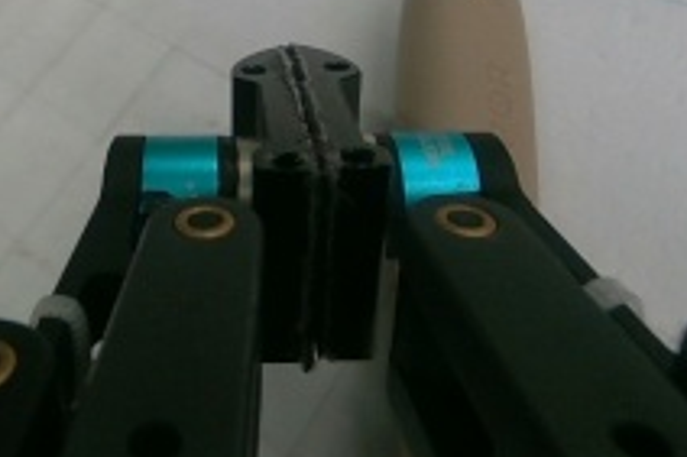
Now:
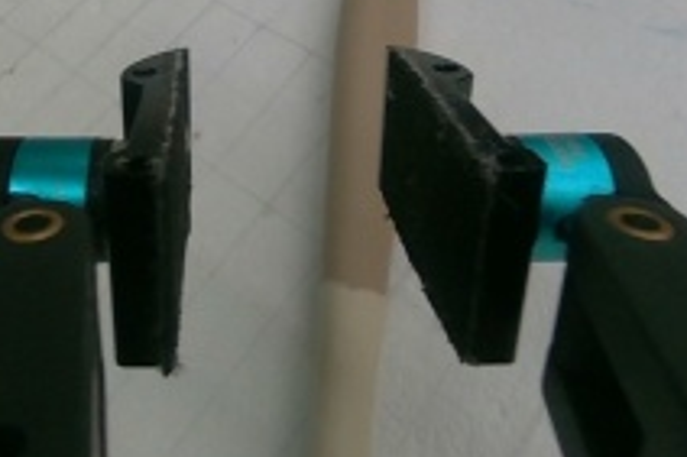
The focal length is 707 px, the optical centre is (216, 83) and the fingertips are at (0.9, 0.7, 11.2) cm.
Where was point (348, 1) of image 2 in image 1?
[410, 45]
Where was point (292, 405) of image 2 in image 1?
out of view
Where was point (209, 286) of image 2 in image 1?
out of view
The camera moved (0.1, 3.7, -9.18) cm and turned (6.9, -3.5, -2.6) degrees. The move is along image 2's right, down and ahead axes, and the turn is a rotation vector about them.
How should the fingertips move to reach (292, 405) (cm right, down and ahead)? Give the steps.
Match in image 1: out of view, so can't triangulate
Depth by eye ~ 16.2 cm
Right of the camera = (x - centre x) * depth / focal length = (292 - 216) * 16.2 / 707 = 1.7 cm
Down from the camera = (y - centre y) * depth / focal length = (405 - 83) * 16.2 / 707 = 7.4 cm
From the fingertips = (right, down, depth) - fingertips = (1.7, 7.4, 16.2) - (0.9, 0.7, 11.2) = (0.8, 6.7, 5.0) cm
Between the fingers? no
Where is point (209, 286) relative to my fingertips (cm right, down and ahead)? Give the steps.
Match in image 1: out of view, so can't triangulate
Depth by eye ~ 18.0 cm
Right of the camera = (x - centre x) * depth / focal length = (209 - 216) * 18.0 / 707 = -0.2 cm
Down from the camera = (y - centre y) * depth / focal length = (286 - 83) * 18.0 / 707 = 5.2 cm
From the fingertips = (right, down, depth) - fingertips = (-0.2, 5.2, 18.0) - (0.9, 0.7, 11.2) = (-1.1, 4.5, 6.8) cm
Between the fingers? no
